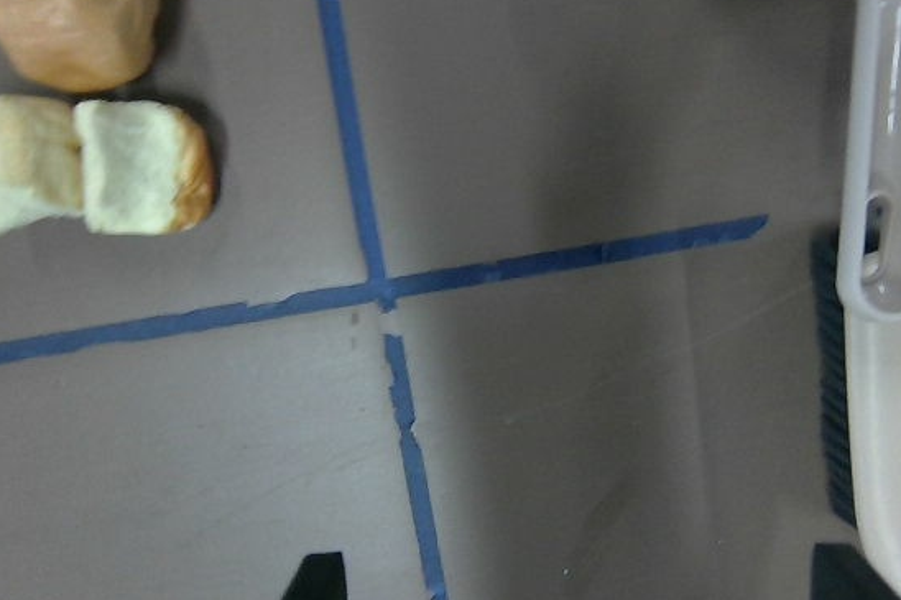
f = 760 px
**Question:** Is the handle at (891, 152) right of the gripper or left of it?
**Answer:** Right

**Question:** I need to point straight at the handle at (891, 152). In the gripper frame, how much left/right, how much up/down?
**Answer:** Right 12.7 cm, up 9.6 cm

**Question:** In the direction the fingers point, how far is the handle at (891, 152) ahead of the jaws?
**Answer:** Approx. 13.6 cm

